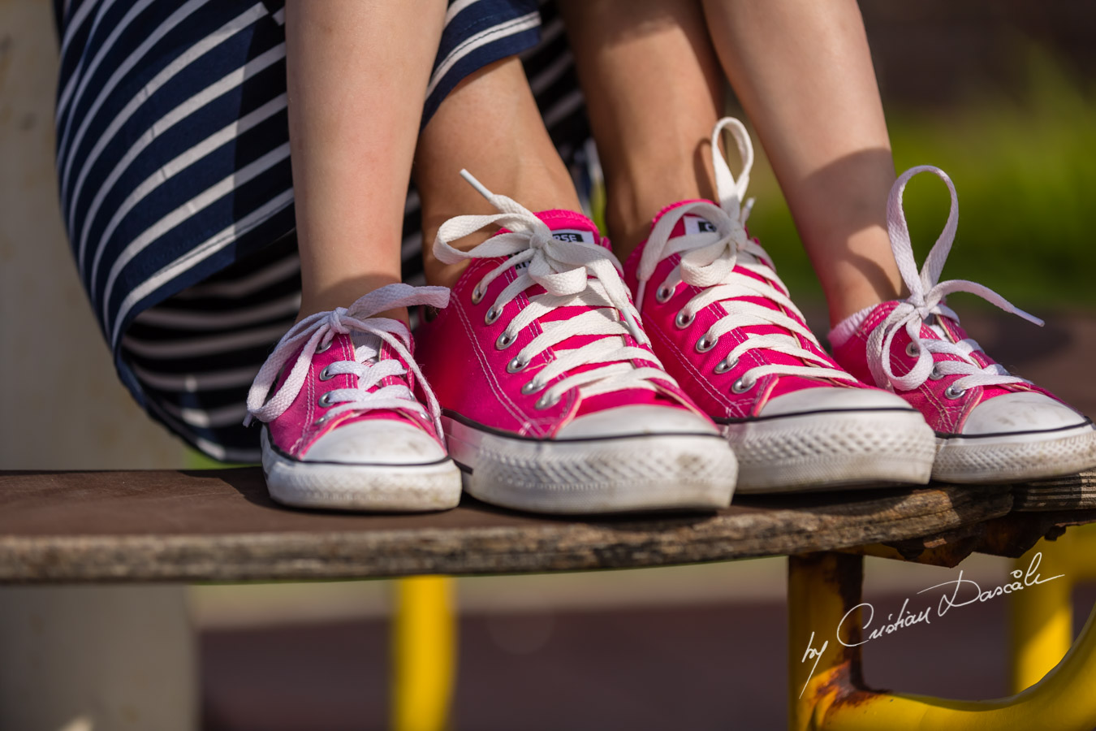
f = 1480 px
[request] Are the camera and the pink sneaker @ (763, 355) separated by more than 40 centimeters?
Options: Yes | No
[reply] Yes
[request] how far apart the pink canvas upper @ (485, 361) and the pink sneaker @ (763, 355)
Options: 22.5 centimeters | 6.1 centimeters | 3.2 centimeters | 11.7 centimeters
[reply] 11.7 centimeters
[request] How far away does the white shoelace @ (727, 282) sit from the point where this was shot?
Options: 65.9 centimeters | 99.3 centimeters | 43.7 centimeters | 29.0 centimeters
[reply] 65.9 centimeters
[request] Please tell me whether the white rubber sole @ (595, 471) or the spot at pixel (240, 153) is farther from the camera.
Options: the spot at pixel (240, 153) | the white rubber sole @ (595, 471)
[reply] the spot at pixel (240, 153)
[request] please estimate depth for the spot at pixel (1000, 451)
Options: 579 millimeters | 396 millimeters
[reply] 579 millimeters
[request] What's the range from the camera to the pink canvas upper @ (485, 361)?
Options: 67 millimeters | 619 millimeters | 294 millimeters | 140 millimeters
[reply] 619 millimeters
